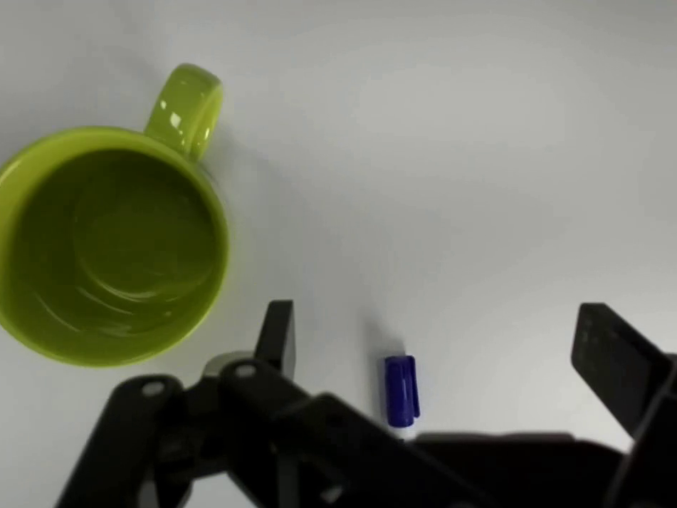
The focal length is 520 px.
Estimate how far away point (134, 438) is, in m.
0.093
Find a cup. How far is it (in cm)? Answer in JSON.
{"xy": [100, 236], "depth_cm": 26.2}
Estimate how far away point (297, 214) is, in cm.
28.6
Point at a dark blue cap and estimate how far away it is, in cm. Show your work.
Pixel: (401, 390)
Opposite edges: (399, 356), (404, 427)
Apparent size = √((404 - 399)² + (427 - 356)²) = 71 px
Real size ≈ 3.9 cm
Distance from the camera = focal length × real size / apparent size = 520 × 3.9 / 71 = 28.6 cm
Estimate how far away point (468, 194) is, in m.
0.301
